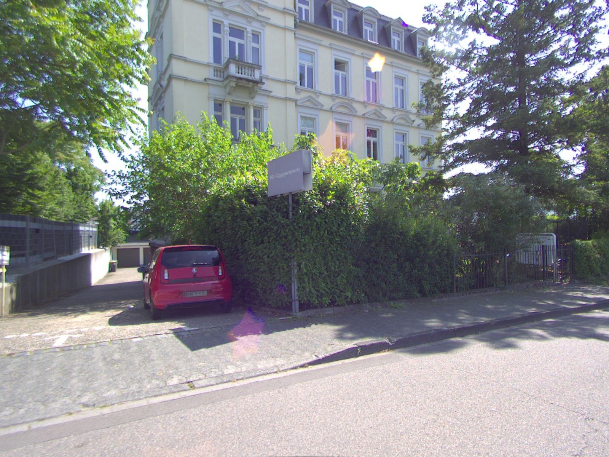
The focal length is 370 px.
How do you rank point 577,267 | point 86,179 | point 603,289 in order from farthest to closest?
point 86,179
point 577,267
point 603,289

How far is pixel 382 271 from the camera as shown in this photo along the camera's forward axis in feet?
27.1

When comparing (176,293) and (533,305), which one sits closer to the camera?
(176,293)

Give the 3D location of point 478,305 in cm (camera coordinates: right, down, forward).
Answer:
(370, 157, 793)

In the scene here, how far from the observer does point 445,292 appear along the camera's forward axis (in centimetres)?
920

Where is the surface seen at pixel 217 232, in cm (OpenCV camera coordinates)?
(-234, 10, 1010)

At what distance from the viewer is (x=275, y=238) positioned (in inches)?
288

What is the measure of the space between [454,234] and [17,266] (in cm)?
1410

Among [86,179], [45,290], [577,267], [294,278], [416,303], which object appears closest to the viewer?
[294,278]

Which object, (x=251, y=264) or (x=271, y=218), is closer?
(x=271, y=218)

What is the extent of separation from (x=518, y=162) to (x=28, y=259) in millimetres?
18167

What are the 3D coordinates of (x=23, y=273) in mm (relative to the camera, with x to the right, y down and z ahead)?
(-8488, 1307, 11361)

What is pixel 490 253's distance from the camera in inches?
429

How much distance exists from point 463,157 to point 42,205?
29.0 metres

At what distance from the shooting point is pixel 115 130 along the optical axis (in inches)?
429

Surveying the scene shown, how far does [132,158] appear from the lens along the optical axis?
11.7 m

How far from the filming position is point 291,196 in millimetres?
7242

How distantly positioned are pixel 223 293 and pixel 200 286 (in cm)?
51

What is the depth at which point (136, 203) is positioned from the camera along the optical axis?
1180 centimetres

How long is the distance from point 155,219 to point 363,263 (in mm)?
7297

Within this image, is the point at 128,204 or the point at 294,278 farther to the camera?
the point at 128,204

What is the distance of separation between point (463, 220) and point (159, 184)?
978cm

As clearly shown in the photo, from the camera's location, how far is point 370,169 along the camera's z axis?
10.7 meters
